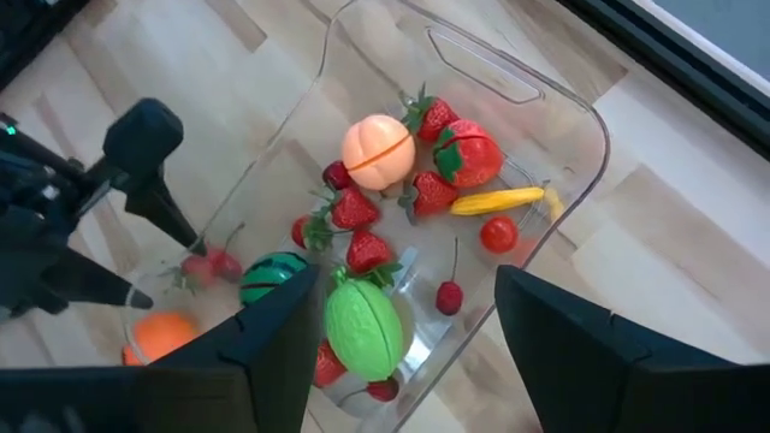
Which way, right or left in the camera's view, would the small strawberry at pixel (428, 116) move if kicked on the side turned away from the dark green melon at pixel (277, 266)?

left

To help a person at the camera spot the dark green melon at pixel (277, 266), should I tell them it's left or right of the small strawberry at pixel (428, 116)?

left

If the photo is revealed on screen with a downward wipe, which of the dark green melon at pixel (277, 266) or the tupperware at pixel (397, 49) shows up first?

the tupperware

